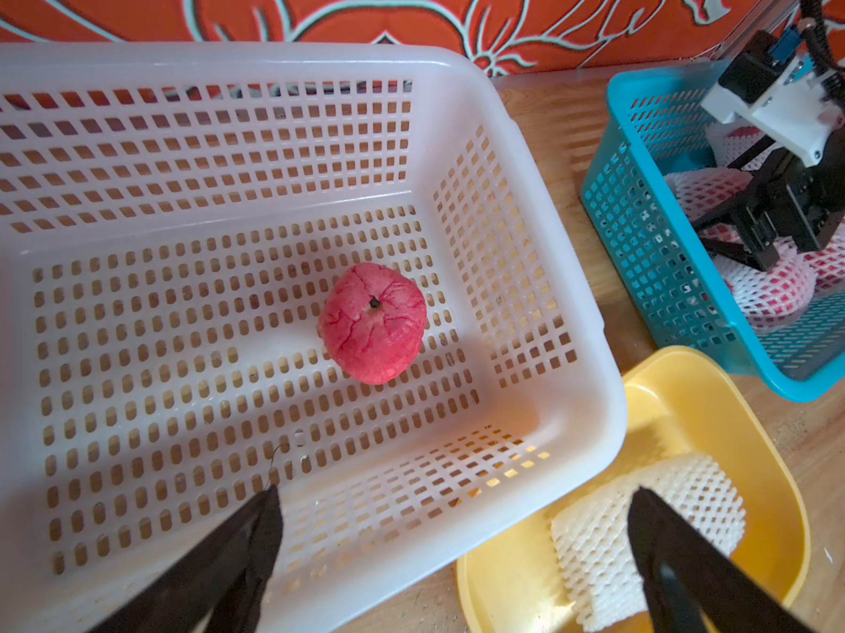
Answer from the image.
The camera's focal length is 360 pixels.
Input: If a tag for the gripper must sit beside it facing the bare pinkish-red apple, should it go on the gripper's right or left side?
Output: left
Input: From the camera's view, which way, left or right, would the bare pinkish-red apple need to slide to meet the gripper?
Output: right
Input: If you stood in front of the camera facing into its lens, which hand would be on the side of the yellow tray at [690, 412]: right or left?
Output: left
